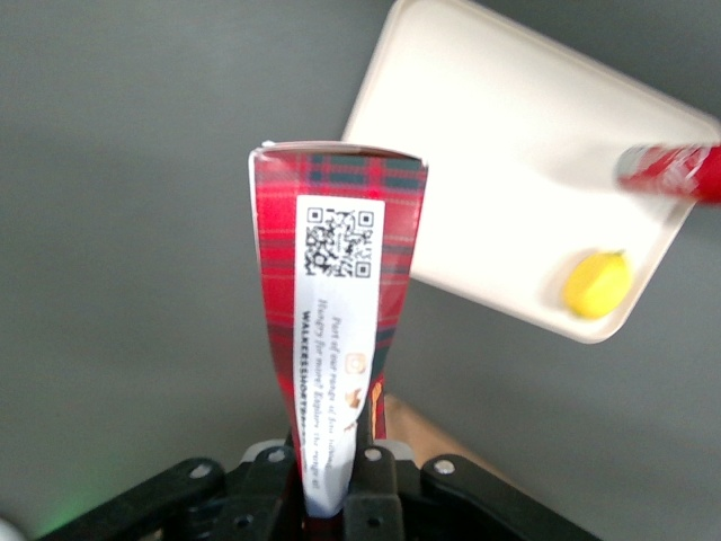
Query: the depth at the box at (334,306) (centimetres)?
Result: ~9.7 cm
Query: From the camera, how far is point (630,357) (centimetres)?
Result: ~53.1 cm
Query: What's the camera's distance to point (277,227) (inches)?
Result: ~3.7 in
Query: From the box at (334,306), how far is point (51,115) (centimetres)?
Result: ~48.3 cm
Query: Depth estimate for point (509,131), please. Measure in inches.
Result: ~17.9 in
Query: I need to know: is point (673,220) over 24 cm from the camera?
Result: yes
